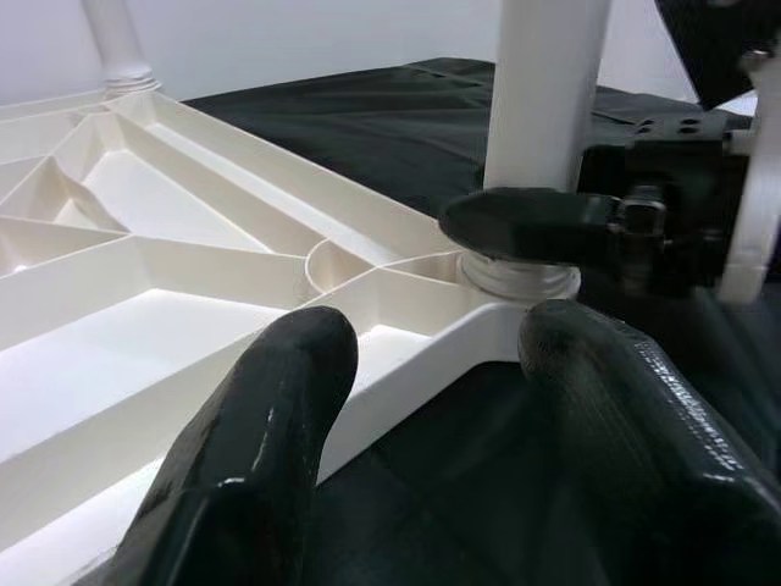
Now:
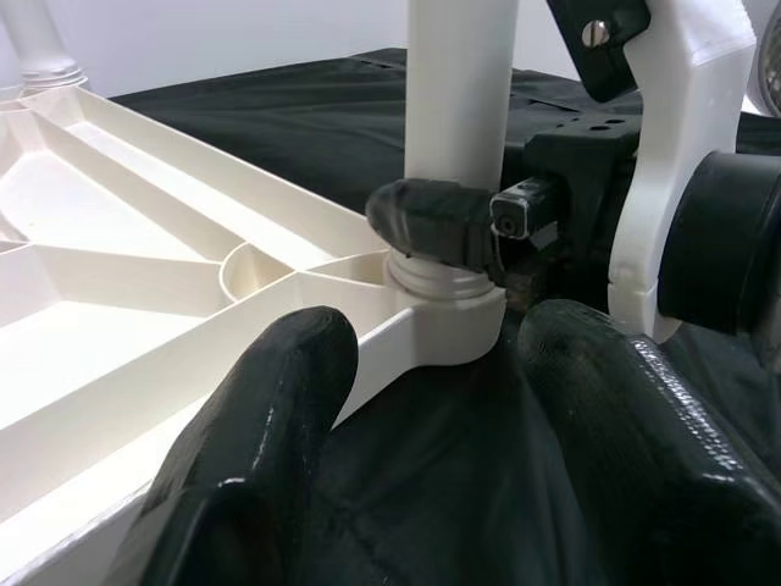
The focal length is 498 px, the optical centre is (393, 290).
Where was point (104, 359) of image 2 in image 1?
[195, 343]
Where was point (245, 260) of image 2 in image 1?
[327, 256]
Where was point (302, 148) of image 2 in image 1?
[365, 153]
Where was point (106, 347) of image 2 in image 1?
[196, 332]
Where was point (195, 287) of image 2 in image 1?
[278, 280]
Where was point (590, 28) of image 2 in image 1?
moved
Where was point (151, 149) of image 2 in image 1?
[226, 150]
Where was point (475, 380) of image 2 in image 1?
hidden
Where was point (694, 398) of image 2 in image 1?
on the gripper
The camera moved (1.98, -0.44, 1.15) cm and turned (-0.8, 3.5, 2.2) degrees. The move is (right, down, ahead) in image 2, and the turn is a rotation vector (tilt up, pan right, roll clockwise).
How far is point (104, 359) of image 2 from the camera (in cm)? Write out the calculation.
In image 1: (195, 343)
Lens distortion: small
Corrected for the turn = (195, 343) rotated by (0.8, -3.5, -2.2) degrees = (161, 346)
Parallax in x = 161 - 104 = 57 px
Pixels from centre = 161 - 393 = -232 px
Depth = (focal length * move right - pixels from centre * move ahead) / parallax = (498 * 1.98 - (-232) * 1.15) / 57 = (986.04 - (-266.8)) / 57 = 1252.84 / 57 = 22.0 cm
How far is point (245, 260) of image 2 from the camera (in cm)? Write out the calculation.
In image 1: (327, 256)
Lens distortion: small
Corrected for the turn = (327, 256) rotated by (0.8, -3.5, -2.2) degrees = (294, 252)
Parallax in x = 294 - 245 = 49 px
Pixels from centre = 294 - 393 = -99 px
Depth = (focal length * move right - pixels from centre * move ahead) / parallax = (498 * 1.98 - (-99) * 1.15) / 49 = (986.04 - (-113.85)) / 49 = 1099.89 / 49 = 22.4 cm
